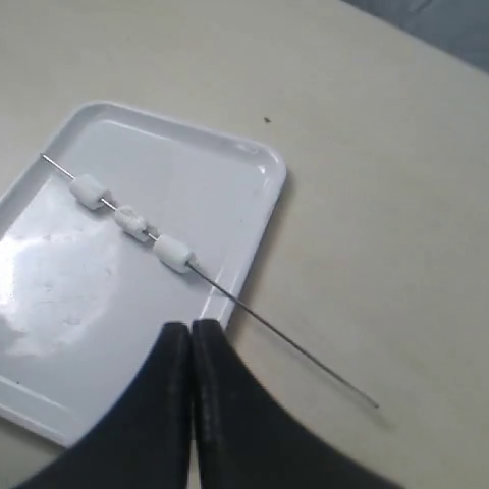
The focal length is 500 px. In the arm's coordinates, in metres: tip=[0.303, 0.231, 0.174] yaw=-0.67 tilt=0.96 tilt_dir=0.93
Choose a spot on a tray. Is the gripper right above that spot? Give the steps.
Tray: pixel (41, 316)
Where the gripper would land: (191, 483)
Offset right in the picture ≈ -0.101 m
Offset up in the picture ≈ 0.100 m
Picture right, in the arm's axes = (cos(yaw), sin(yaw)) = (cos(-0.67), sin(-0.67)) = (0.784, -0.621)
Picture up, in the arm's axes = (-sin(yaw), cos(yaw)) = (0.621, 0.784)
Move = offset right × picture right + offset up × picture up = -0.101 × (0.784, -0.621) + 0.100 × (0.621, 0.784) = (-0.017, 0.141) m
Goal = tip + move = (0.303, 0.231) + (-0.017, 0.141) = (0.286, 0.372) m
Length of the move = √((-0.017)² + 0.141²) = 0.142 m
Lined up (within 0.02 m)? 0.142 ≥ 0.02, so no
